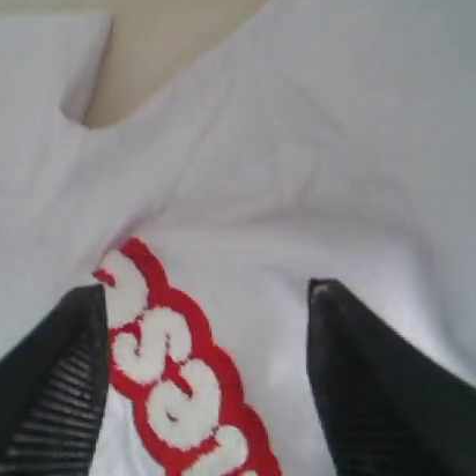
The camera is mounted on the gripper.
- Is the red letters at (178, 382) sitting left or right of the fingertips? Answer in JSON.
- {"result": "left"}
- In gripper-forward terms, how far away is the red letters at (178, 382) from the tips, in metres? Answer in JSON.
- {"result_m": 0.132}
